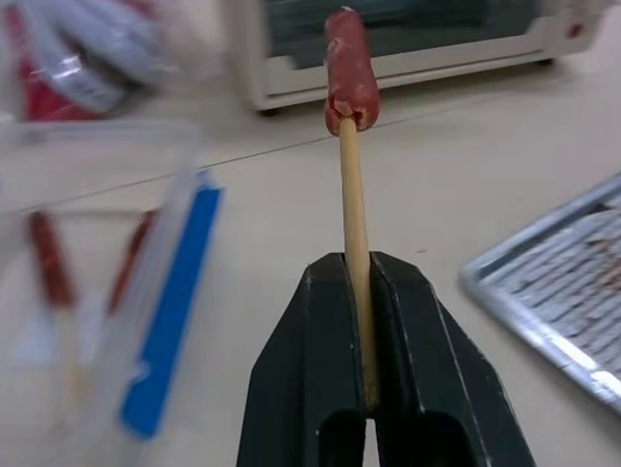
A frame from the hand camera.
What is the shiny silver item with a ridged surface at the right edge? A metal tray
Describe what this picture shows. A black gripper holds a stick with a reddish sausage on its end above a pale surface, with a clear plastic container, a blue strip-like object, a metal tray and a light-coloured appliance around it.
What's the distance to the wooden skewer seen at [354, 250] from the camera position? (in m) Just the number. 0.093
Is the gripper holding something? Yes, the gripper is holding something.
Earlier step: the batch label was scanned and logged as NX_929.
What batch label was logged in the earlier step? The batch label logged was NX_929.
